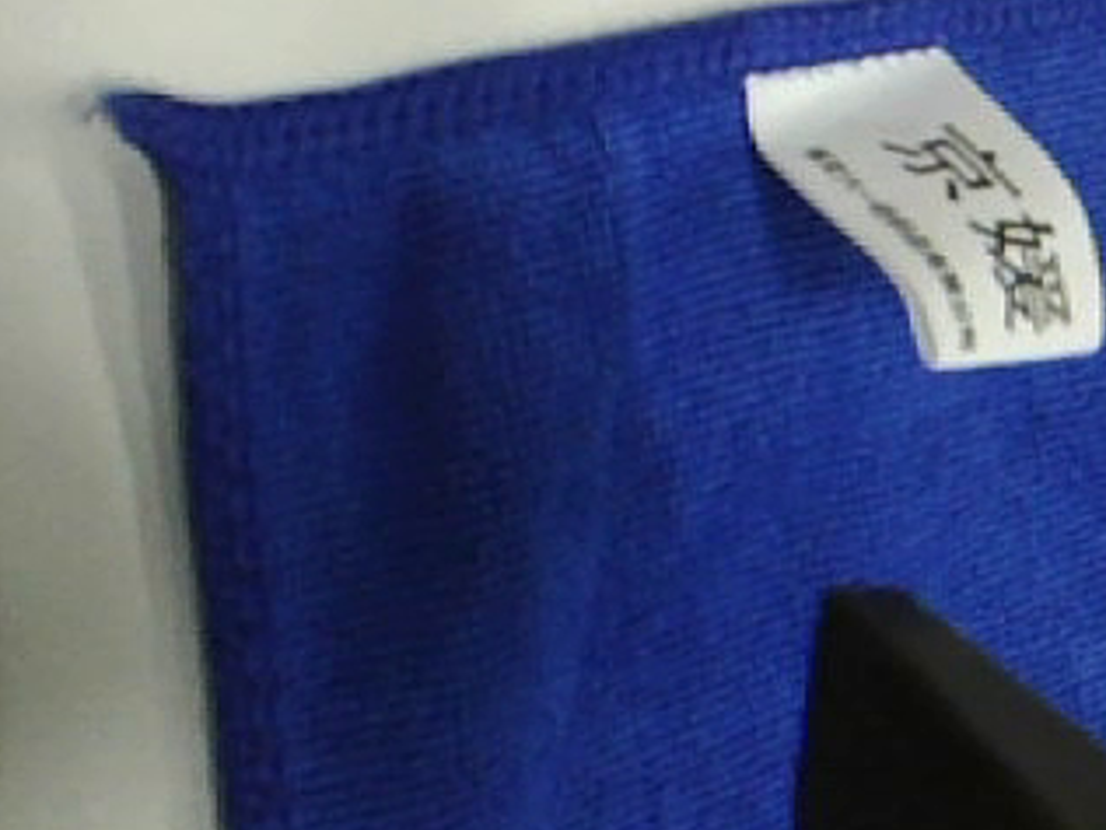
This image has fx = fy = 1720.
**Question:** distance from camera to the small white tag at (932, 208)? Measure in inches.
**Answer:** Roughly 5.7 in.

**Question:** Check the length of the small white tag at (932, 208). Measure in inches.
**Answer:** Roughly 1.3 in.

